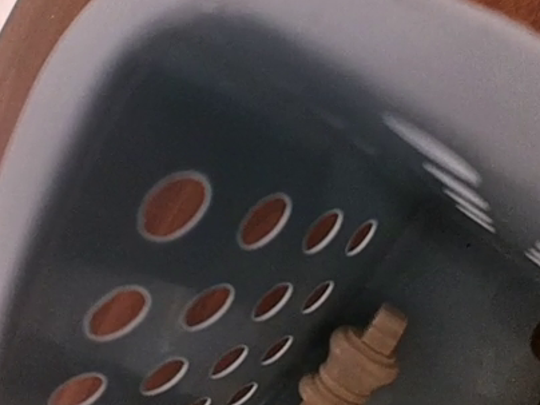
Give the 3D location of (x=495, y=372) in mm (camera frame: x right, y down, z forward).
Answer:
(54, 41, 95)

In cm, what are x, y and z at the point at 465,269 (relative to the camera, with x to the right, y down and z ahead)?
(4.6, 1.6, 10.0)

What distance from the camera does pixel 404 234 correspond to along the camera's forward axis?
108 millimetres

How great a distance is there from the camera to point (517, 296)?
0.094 meters

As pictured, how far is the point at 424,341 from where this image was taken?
10.4 cm

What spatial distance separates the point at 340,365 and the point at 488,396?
0.128ft

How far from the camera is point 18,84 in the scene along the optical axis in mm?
212

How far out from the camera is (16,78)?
214mm

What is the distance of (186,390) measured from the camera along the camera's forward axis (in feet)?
0.293

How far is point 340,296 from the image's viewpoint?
10.7 cm

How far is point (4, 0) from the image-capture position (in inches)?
9.66

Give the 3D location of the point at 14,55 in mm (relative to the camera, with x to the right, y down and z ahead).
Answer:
(-146, -82, 221)

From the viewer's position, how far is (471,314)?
0.099m
